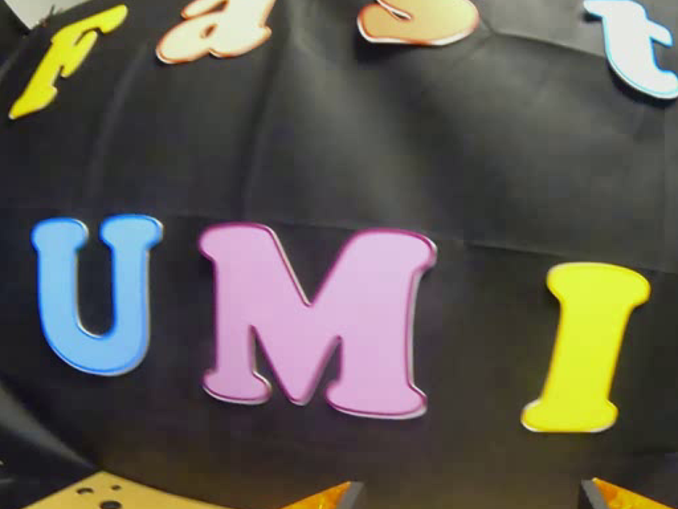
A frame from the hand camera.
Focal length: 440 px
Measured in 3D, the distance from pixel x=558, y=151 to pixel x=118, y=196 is 0.736 m.
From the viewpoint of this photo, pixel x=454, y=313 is 0.583 m away.
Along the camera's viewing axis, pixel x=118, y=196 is 0.680 m out.
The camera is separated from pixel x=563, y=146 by 0.578 m.
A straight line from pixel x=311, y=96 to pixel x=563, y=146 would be 0.413 m long.
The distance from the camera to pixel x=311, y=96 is 0.661 m.
